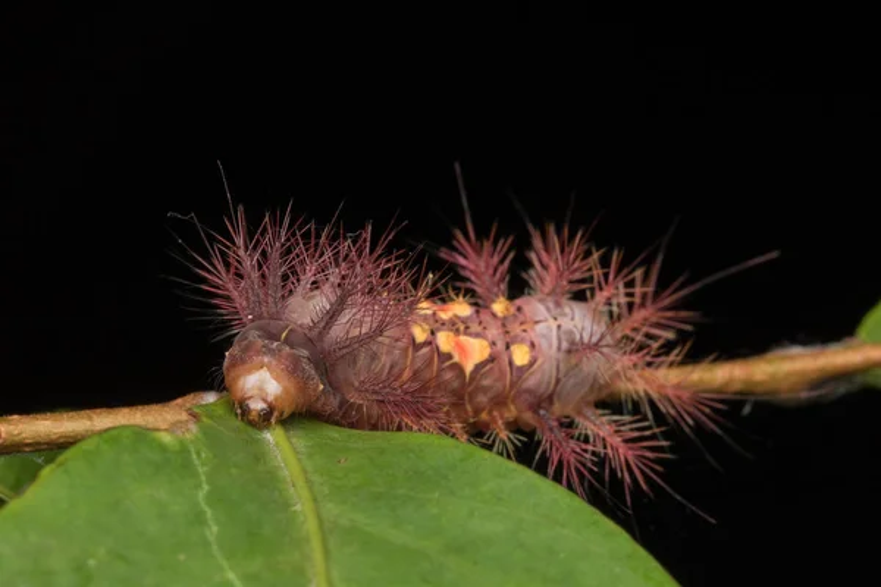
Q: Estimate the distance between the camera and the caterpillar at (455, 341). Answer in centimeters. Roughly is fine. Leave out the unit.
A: 7
